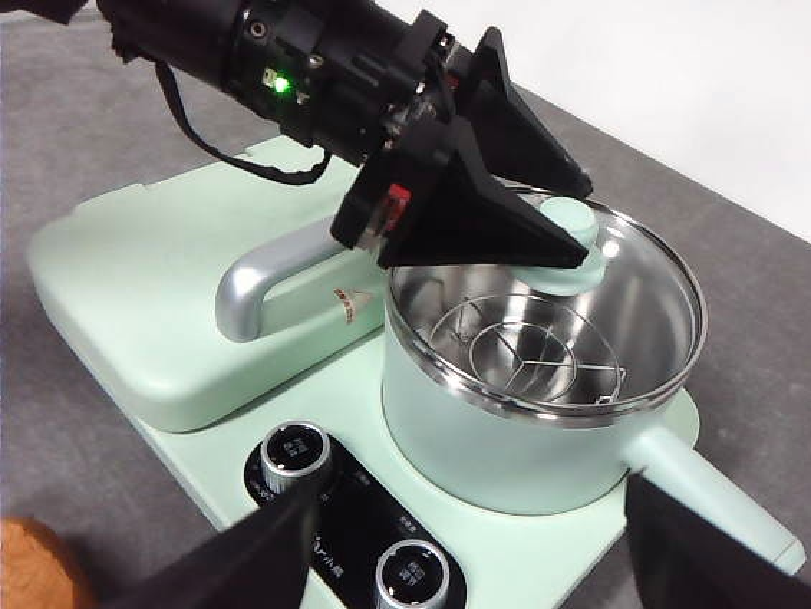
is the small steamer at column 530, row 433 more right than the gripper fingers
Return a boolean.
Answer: True
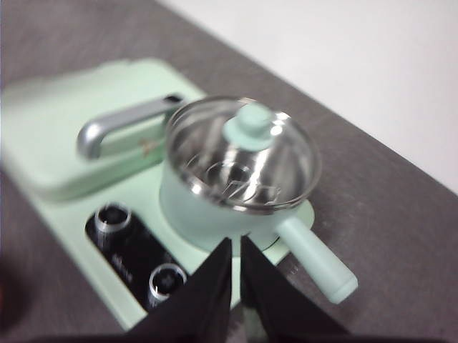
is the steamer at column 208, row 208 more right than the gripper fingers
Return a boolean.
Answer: False
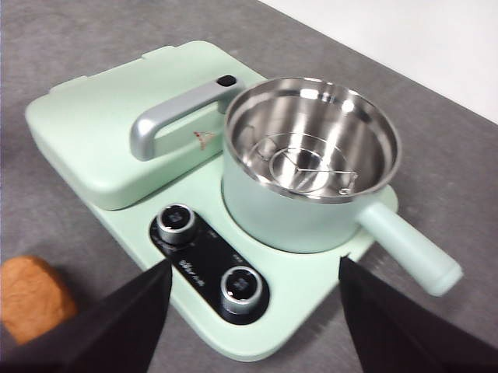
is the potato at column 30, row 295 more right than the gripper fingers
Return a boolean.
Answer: False
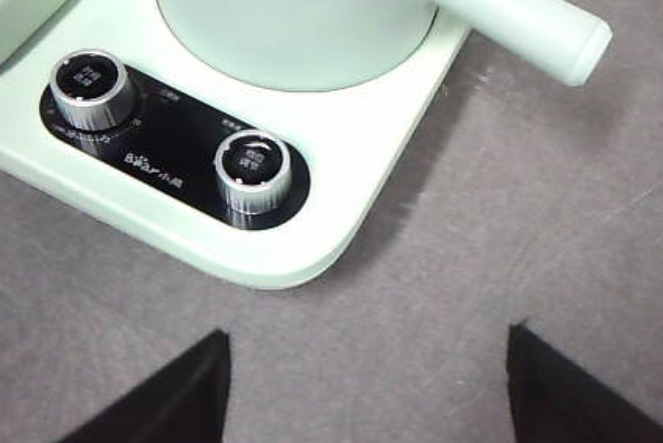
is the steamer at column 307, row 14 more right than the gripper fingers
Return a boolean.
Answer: False
